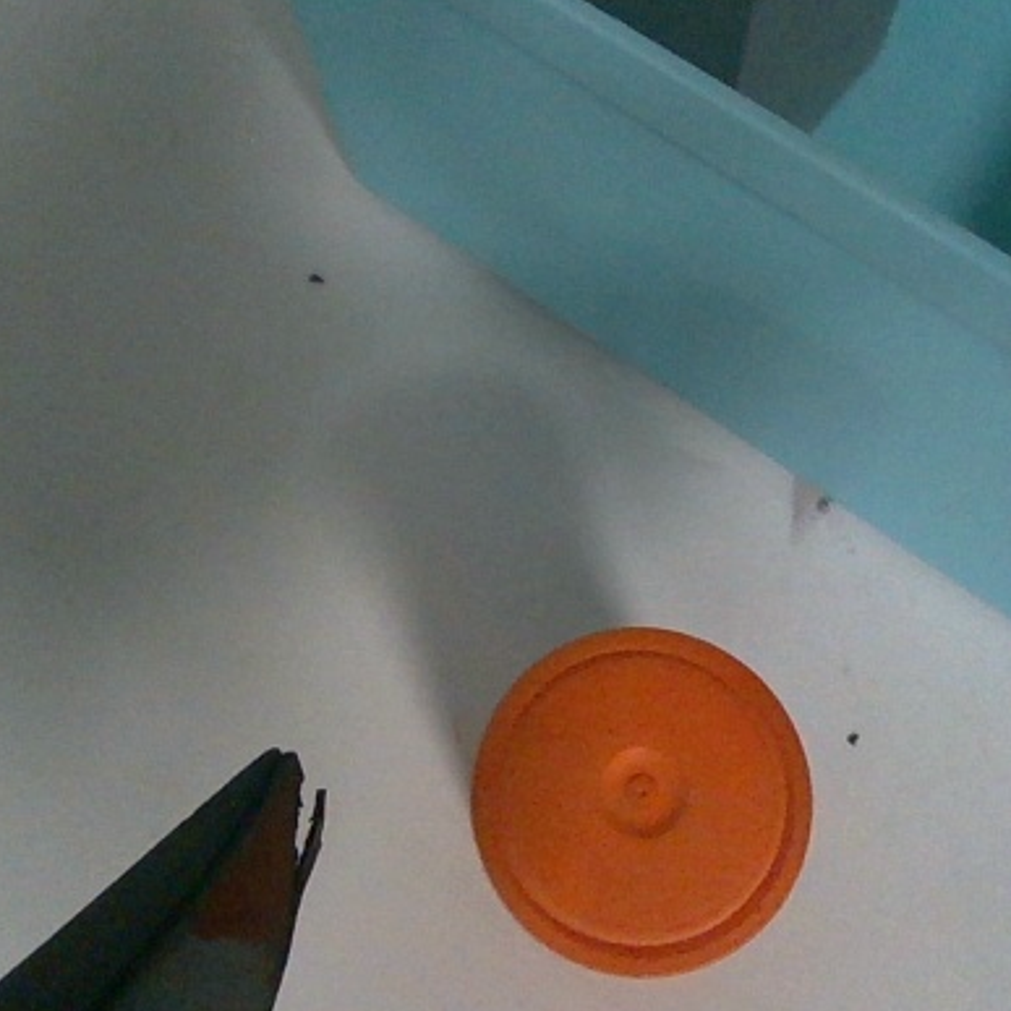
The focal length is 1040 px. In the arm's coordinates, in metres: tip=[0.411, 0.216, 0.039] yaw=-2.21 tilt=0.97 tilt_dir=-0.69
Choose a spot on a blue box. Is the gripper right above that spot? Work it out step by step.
Blue box: pixel (884, 387)
Spot straight below the gripper: (631, 827)
Gap right in the image: about 0.049 m
Gap up in the image: about 0.084 m
Image right, in the arm's axes = (cos(yaw), sin(yaw)) = (cos(-2.21), sin(-2.21)) = (-0.597, -0.803)
Image up, in the arm's axes = (-sin(yaw), cos(yaw)) = (0.803, -0.597)
Move = gap right * image right + gap up * image up = 0.049 * (-0.597, -0.803) + 0.084 * (0.803, -0.597) = (0.038, -0.089) m
Target = tip + move = (0.411, 0.216) + (0.038, -0.089) = (0.449, 0.127) m
Length of the move = sqrt(0.038^2 + (-0.089)^2) = 0.097 m
Lined up (within 0.02 m)? 0.097 >= 0.02, so no
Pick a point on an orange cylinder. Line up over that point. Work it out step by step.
Orange cylinder: pixel (646, 798)
Spot straight below the gripper: (631, 827)
Gap right in the image: about 0.001 m
Gap up in the image: about 0.003 m
Image right, in the arm's axes = (cos(yaw), sin(yaw)) = (cos(-2.21), sin(-2.21)) = (-0.597, -0.803)
Image up, in the arm's axes = (-sin(yaw), cos(yaw)) = (0.803, -0.597)
Move = gap right * image right + gap up * image up = 0.001 * (-0.597, -0.803) + 0.003 * (0.803, -0.597) = (0.002, -0.003) m
Target = tip + move = (0.411, 0.216) + (0.002, -0.003) = (0.413, 0.213) m
Length of the move = sqrt(0.002^2 + (-0.003)^2) = 0.004 m
Lined up before moving (within 0.02 m)? 0.004 < 0.02, so yes
